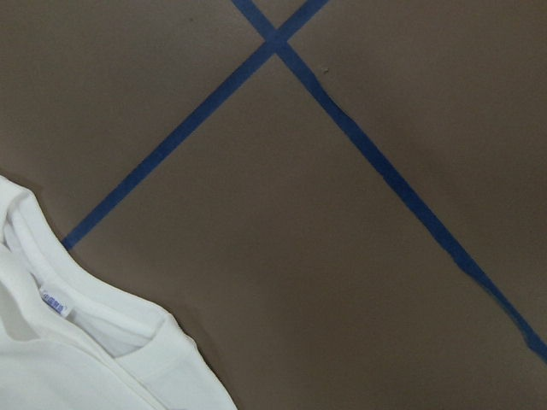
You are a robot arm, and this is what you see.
Work out how far the spot at pixel [36, 326] is from the camera's viewpoint.
Answer: about 31.0 cm
Which is the closer of the two, the spot at pixel [66, 363] or the spot at pixel [344, 96]?
Answer: the spot at pixel [344, 96]
What's the depth to the spot at pixel [259, 88]?
Answer: about 26.6 cm
For this image, is the spot at pixel [293, 270] less than 10 cm away from the camera? Answer yes or no.
Answer: no
